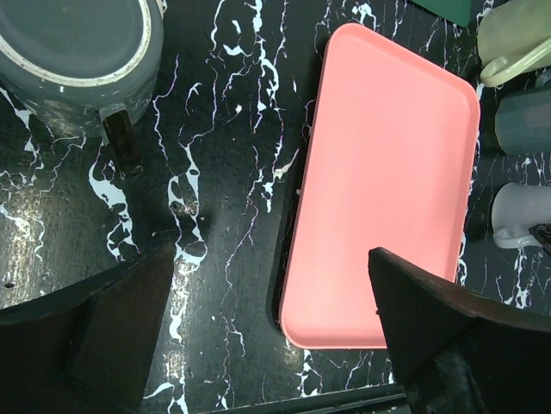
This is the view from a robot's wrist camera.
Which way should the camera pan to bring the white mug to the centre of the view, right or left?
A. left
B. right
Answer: B
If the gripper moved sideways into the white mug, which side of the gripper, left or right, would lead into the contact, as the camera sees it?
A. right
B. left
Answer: A
